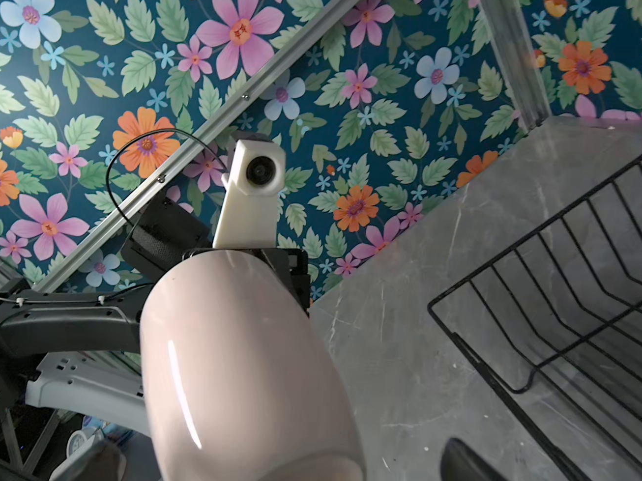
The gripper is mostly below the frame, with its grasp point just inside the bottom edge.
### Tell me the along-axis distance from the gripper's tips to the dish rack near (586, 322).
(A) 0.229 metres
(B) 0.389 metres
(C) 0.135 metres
A

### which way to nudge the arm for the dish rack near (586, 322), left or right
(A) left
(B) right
B

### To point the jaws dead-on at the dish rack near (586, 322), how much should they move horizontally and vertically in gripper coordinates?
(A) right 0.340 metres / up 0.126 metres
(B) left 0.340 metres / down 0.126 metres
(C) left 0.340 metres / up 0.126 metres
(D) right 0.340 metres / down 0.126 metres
D

